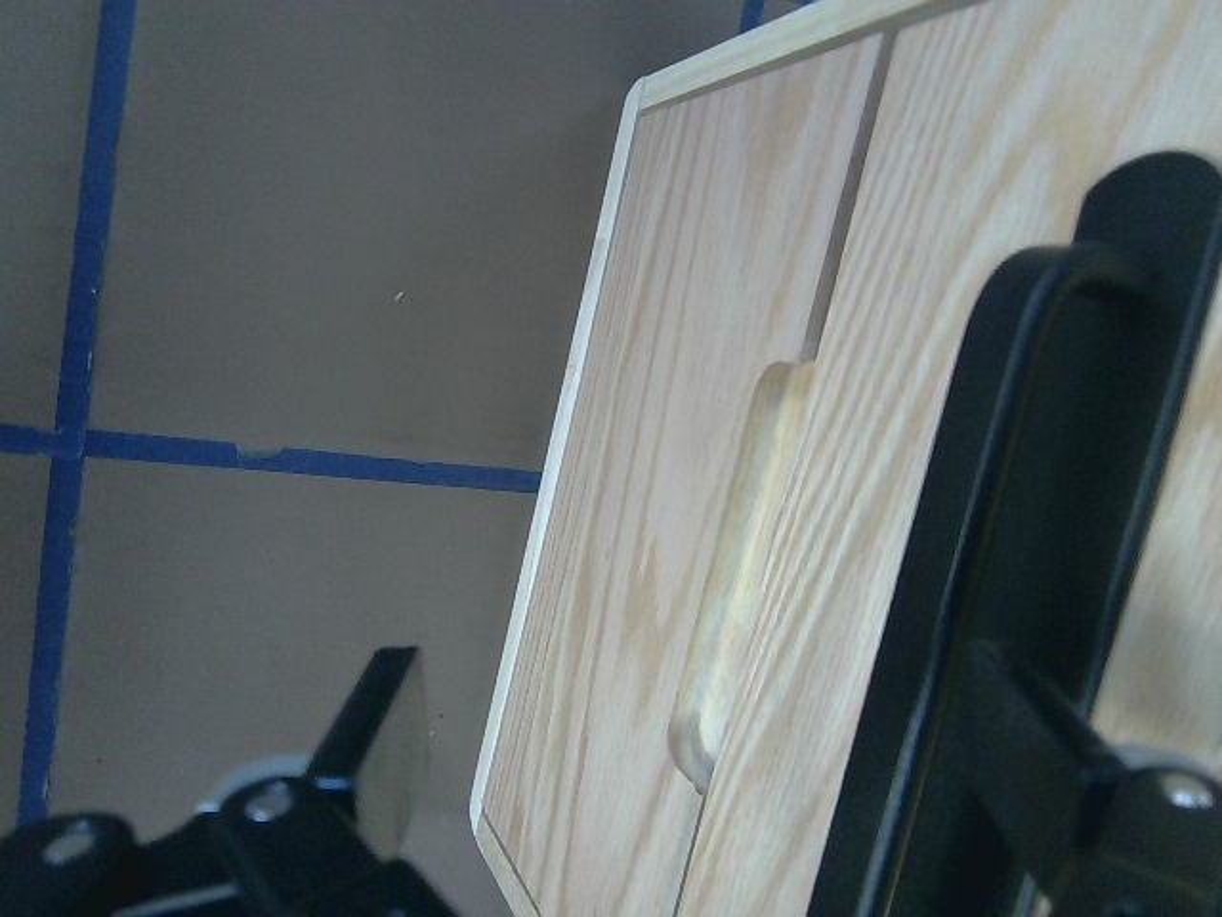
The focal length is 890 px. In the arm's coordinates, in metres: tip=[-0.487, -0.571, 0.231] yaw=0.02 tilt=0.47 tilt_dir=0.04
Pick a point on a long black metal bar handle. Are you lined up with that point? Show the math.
Long black metal bar handle: pixel (1083, 329)
Spot straight below the gripper: (407, 454)
Gap right in the image ≈ 0.062 m
Gap up in the image ≈ 0.060 m
Image right, in the arm's axes = (cos(yaw), sin(yaw)) = (cos(0.02), sin(0.02)) = (1.000, 0.020)
Image up, in the arm's axes = (-sin(yaw), cos(yaw)) = (-0.020, 1.000)
Move = gap right × image right + gap up × image up = 0.062 × (1.000, 0.020) + 0.060 × (-0.020, 1.000) = (0.061, 0.061) m
Goal = tip + move = (-0.487, -0.571) + (0.061, 0.061) = (-0.426, -0.510) m
Length of the move = √(0.061² + 0.061²) = 0.086 m
Lined up (within 0.02 m)? 0.086 ≥ 0.02, so no
